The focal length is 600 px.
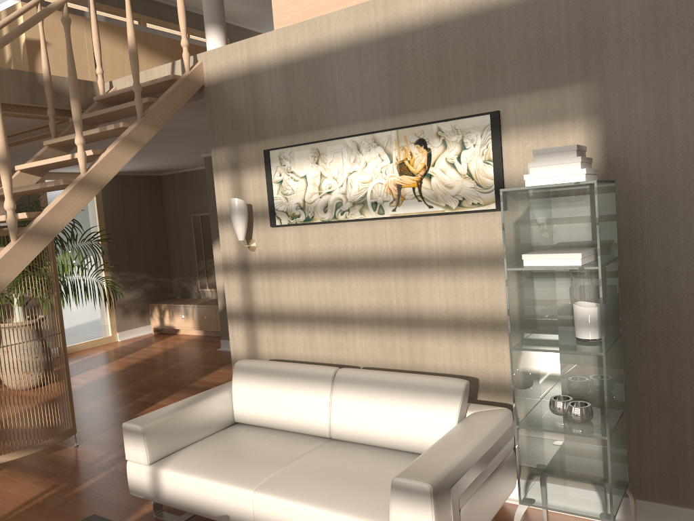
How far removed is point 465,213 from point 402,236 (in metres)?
0.39

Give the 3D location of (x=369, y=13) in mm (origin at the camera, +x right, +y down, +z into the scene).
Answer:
(125, -1355, 3296)

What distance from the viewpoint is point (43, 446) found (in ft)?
13.7

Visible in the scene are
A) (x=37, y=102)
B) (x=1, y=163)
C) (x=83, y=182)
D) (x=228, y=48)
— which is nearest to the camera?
(x=1, y=163)

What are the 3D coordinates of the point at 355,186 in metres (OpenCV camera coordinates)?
(0.05, -0.42, 3.45)

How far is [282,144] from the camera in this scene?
12.2 ft

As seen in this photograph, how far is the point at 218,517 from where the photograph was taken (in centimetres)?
276

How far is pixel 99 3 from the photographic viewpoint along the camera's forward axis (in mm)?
8519

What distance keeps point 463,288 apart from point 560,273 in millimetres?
642

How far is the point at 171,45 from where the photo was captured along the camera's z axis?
6.46 m

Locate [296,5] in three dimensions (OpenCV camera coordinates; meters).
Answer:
(-0.32, -1.61, 3.79)

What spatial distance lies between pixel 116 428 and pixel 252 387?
1975 mm

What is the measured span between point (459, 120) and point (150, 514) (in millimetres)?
2687

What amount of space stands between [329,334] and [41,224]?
5.59ft

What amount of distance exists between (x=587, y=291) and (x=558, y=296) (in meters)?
0.27

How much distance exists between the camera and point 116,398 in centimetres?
566

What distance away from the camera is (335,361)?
3.69 meters

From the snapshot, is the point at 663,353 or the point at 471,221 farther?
the point at 471,221

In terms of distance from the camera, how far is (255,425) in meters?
3.42

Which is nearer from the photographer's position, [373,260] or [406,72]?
[406,72]

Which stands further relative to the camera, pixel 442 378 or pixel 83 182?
pixel 83 182

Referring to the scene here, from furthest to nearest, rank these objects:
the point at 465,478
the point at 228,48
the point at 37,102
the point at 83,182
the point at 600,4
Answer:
the point at 37,102 → the point at 228,48 → the point at 83,182 → the point at 600,4 → the point at 465,478

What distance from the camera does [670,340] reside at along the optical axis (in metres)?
2.65
